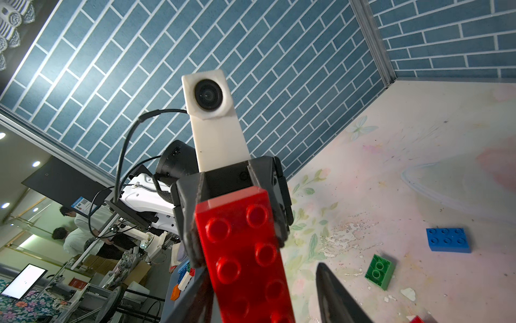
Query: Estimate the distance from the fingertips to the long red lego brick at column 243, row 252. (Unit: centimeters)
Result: 3.0 centimeters
